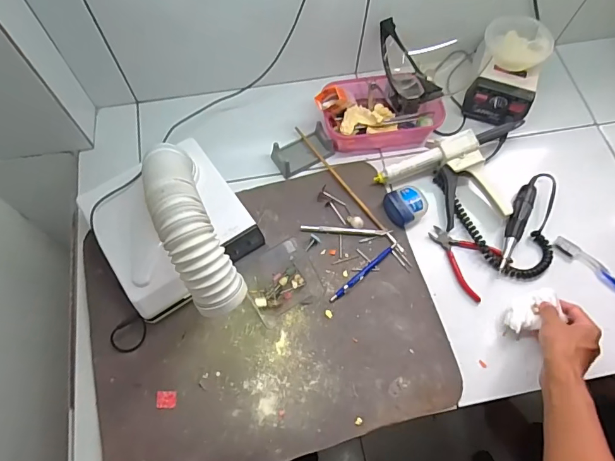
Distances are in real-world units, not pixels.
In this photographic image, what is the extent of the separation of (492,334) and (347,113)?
1.340 ft

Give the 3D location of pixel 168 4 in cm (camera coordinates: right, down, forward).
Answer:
(-21.9, -35.5, 66.3)

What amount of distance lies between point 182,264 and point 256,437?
0.839 feet

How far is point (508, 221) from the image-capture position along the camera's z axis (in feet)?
2.16

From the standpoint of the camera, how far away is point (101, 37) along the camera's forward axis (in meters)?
0.62

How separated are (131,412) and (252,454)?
6.65 inches

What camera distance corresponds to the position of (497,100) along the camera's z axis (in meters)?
0.69

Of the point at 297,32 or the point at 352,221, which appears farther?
the point at 297,32

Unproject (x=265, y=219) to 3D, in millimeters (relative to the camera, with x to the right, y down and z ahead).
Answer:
(-66, -17, 665)

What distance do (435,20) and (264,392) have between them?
0.69 meters

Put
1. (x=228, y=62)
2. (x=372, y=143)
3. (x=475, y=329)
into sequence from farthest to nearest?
(x=228, y=62) > (x=372, y=143) > (x=475, y=329)

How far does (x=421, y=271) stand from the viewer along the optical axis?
637 mm

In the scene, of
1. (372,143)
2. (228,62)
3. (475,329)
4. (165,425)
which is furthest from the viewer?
(228,62)

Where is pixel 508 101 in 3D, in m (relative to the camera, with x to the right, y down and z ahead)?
(0.329, -0.210, 0.689)

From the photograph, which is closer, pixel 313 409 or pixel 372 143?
pixel 313 409

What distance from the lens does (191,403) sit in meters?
0.56

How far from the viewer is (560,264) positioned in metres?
0.64

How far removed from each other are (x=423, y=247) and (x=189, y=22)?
53.3 cm

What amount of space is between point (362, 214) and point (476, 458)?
958 mm

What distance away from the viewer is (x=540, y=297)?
1.980ft

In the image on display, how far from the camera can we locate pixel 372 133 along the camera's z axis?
700 mm

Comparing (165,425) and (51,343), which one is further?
(51,343)

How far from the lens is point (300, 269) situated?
623 millimetres
